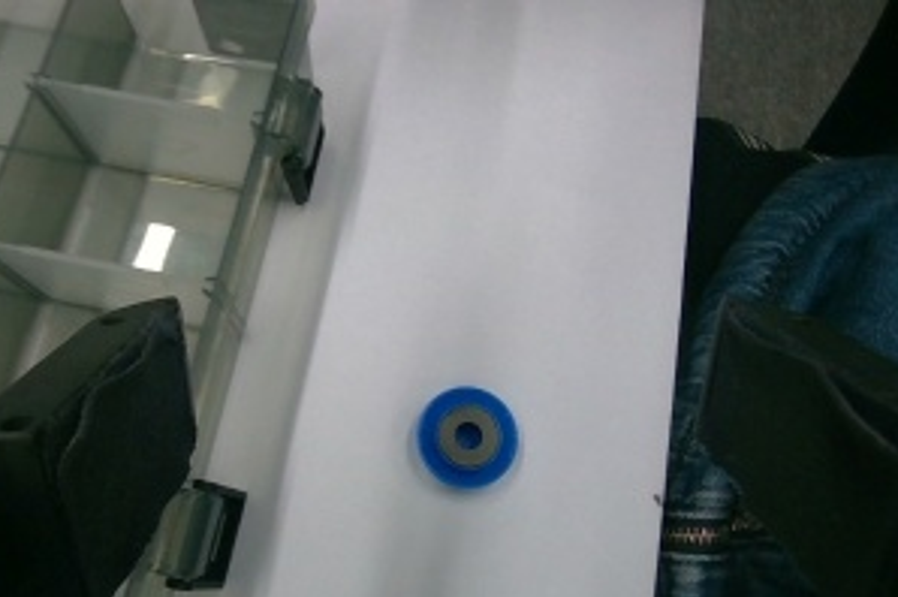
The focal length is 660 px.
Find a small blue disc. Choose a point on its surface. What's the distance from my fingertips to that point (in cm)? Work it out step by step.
Where the fingertips would meet: at (433, 333), depth ~ 10.8 cm
Small blue disc: at (468, 432), depth ~ 19.2 cm
Ahead = object depth - fingertip depth = 19.2 - 10.8 = 8.4 cm
Right of the fingertips ~ 1.4 cm
Down from the fingertips ~ 2.5 cm
Straight-line distance = sqrt(ahead**2 + right**2 + down**2) = sqrt(8.4**2 + 1.4**2 + 2.5**2) = 8.9 cm
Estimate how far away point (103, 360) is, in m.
0.08
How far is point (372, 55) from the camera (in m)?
0.23
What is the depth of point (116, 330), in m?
0.09
